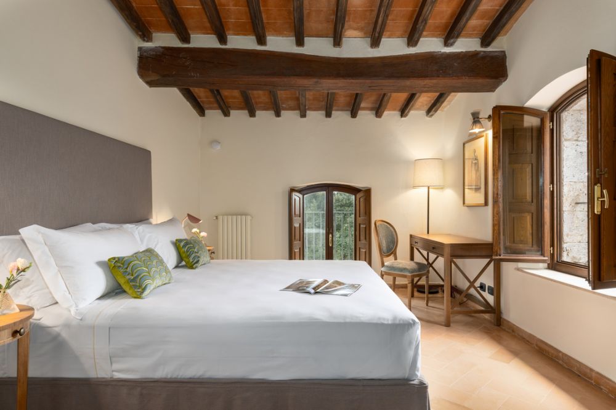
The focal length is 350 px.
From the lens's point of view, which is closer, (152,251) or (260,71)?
(152,251)

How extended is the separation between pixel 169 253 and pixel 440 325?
2.75 m

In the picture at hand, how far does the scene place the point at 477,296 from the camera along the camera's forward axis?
13.7 ft

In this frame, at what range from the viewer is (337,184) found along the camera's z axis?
5312 millimetres

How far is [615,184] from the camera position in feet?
6.54

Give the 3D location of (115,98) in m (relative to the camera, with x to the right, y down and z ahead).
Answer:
(-1.66, -0.92, 2.99)

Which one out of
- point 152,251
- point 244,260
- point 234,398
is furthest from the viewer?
point 244,260

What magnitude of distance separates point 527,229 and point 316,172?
2876 mm

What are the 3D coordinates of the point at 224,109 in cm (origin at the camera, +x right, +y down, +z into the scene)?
(-119, -136, 491)

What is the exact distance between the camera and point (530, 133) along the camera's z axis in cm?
322

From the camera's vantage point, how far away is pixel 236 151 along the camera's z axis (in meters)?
5.22

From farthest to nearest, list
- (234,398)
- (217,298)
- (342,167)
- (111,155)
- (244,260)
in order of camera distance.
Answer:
(342,167)
(244,260)
(111,155)
(217,298)
(234,398)

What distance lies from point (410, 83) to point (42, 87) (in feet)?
10.2

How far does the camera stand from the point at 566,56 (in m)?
2.65

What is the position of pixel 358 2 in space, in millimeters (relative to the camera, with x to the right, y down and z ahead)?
(444, -1796, 3061)

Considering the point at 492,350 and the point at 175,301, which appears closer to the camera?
the point at 175,301

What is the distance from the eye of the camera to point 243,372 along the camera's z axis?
1.70m

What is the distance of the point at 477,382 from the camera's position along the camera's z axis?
2402 millimetres

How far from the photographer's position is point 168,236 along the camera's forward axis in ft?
9.76

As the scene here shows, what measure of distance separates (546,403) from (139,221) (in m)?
3.45

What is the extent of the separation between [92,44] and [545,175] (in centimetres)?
399

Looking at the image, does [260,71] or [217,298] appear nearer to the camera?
[217,298]

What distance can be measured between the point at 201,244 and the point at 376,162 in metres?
3.04
